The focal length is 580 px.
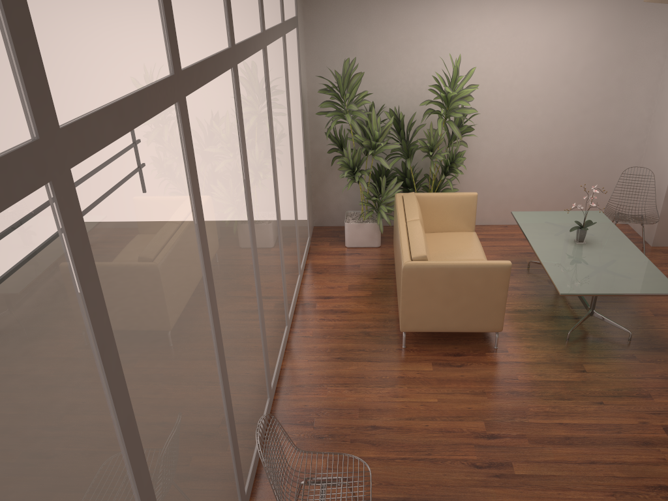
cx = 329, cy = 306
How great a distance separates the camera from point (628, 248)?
5250 mm

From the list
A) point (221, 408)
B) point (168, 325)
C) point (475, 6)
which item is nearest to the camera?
point (168, 325)

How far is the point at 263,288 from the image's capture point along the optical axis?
403 cm

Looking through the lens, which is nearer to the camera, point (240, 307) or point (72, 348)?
point (72, 348)

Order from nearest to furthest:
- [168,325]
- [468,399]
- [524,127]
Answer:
1. [168,325]
2. [468,399]
3. [524,127]

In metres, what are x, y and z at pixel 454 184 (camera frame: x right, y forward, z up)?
(1.54, 7.12, 1.51)

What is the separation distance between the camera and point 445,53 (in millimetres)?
6404

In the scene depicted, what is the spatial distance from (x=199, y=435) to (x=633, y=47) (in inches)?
250

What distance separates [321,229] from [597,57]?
3.69 metres

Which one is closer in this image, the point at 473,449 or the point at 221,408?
the point at 221,408

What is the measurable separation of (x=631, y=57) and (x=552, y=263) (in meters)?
2.99

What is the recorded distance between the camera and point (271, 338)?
432cm

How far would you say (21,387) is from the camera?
4.11 ft

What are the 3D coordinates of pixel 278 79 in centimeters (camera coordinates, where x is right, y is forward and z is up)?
(-41, 466, 184)

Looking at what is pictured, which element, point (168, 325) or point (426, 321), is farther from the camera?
point (426, 321)

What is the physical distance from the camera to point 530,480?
3.62 metres

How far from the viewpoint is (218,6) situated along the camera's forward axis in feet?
9.34

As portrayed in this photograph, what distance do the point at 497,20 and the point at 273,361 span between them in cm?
453

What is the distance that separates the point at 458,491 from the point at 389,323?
2046 mm

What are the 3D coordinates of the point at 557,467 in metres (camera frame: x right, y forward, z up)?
(1.47, 3.71, -1.04)

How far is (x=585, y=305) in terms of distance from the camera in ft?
17.2

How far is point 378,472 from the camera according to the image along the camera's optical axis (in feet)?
12.2

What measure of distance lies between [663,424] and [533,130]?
3967 millimetres
